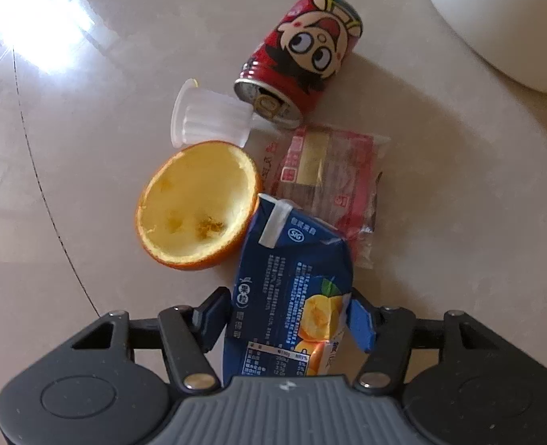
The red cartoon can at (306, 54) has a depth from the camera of 148mm.
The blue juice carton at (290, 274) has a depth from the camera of 129mm.
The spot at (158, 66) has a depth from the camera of 214mm.
